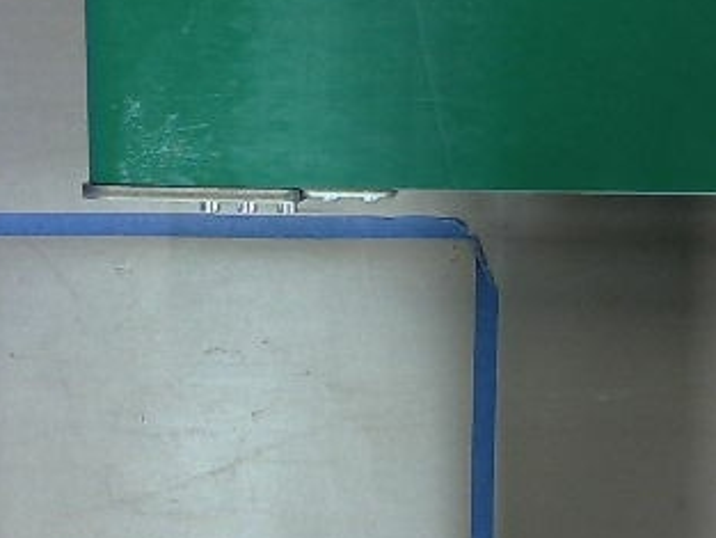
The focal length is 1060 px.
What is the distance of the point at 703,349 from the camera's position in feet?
1.488

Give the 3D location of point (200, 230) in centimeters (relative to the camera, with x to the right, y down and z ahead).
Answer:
(-6.8, -1.7, 46.4)

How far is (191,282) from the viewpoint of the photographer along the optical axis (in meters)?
0.469

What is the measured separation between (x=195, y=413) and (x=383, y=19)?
0.200 metres

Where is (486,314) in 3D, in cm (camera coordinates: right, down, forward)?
(5.6, 2.0, 45.9)

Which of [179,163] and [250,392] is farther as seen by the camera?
[250,392]

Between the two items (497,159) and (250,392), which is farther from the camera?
(250,392)

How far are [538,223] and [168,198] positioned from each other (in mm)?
159

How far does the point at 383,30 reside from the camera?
37.7 cm

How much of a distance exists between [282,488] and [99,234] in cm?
13.8

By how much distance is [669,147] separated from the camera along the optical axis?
374 millimetres

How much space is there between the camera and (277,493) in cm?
47.9

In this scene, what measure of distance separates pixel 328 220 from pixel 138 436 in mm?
129

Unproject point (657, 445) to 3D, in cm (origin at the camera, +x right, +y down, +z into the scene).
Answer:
(13.2, 7.8, 46.2)

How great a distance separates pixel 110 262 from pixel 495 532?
0.208 m

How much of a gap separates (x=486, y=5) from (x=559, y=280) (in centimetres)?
13.5

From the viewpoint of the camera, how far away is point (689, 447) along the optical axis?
0.460 m

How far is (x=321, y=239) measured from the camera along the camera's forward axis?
0.461 metres

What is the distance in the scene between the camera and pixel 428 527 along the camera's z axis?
0.476 metres

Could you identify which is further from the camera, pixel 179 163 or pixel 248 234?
pixel 248 234

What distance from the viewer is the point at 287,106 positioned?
1.255 ft
